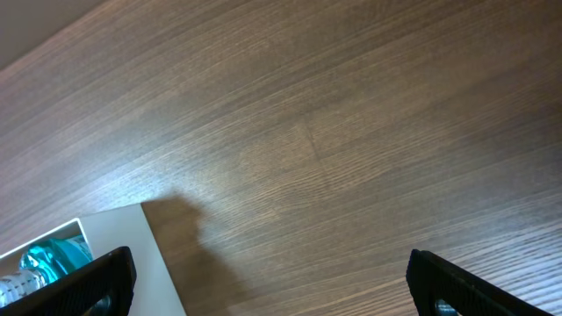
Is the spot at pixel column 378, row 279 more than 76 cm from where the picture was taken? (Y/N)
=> N.
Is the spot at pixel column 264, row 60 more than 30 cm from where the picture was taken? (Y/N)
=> Y.
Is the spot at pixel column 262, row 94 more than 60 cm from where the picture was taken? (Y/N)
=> N.
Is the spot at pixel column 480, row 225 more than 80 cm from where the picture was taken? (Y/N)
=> N.
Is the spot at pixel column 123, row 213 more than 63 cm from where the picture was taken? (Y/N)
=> N.
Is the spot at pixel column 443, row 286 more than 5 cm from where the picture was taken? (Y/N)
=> Y.
